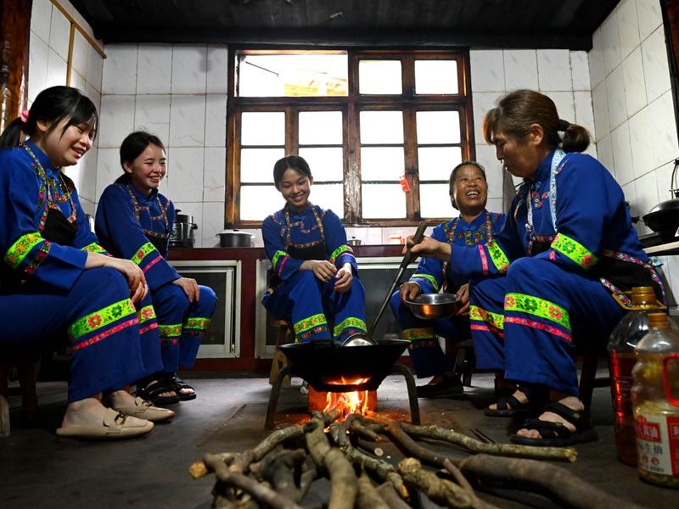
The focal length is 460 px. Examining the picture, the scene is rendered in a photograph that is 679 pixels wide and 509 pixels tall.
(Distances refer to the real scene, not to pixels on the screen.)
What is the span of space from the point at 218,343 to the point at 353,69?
2866mm

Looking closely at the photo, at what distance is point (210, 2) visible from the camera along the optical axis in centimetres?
397

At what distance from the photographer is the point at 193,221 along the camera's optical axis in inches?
160

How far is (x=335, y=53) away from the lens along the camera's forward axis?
14.8 ft

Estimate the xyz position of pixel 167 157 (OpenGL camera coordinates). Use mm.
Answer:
(-1583, 895, -4168)

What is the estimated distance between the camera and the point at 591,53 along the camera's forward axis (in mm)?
4476

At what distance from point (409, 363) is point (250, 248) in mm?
1478

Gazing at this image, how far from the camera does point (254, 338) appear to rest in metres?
3.40

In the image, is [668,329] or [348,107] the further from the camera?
[348,107]

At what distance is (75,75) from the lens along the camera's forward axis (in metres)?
3.73

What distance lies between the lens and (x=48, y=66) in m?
3.36

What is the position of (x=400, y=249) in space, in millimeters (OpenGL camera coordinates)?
(456, 35, -3460)

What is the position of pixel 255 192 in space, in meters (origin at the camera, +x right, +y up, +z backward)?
(-0.79, 0.59, -4.27)

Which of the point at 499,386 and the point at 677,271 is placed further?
the point at 677,271

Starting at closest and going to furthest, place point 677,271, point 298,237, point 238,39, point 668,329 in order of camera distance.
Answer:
point 668,329 < point 298,237 < point 677,271 < point 238,39

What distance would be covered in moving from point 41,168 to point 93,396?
0.77m

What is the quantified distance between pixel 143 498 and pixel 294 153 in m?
3.70

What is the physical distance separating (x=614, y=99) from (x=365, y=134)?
218 centimetres

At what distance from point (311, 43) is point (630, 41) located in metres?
2.74

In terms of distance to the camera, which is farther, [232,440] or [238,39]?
[238,39]

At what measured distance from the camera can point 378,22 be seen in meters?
4.32

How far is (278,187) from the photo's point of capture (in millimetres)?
2661

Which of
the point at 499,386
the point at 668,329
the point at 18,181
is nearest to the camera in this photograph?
the point at 668,329
